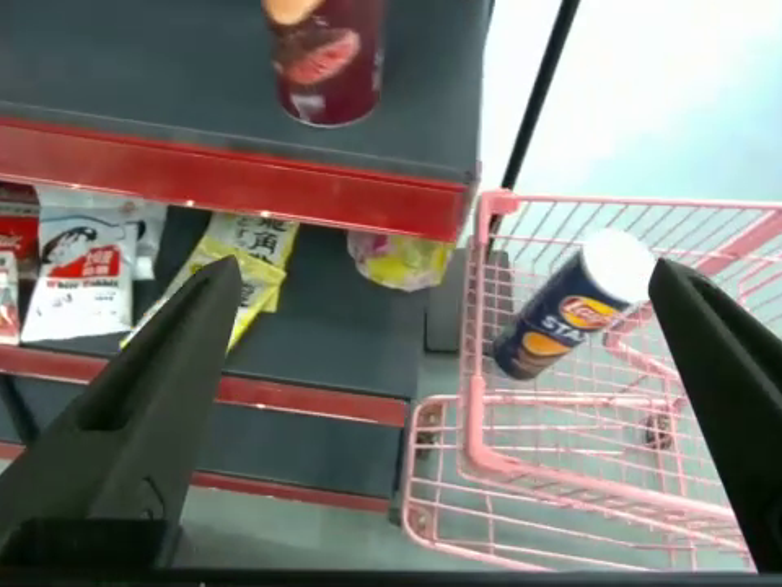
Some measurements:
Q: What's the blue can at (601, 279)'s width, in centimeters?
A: Probably around 6.2 cm.
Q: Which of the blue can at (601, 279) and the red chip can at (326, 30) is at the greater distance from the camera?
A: Probably the blue can.
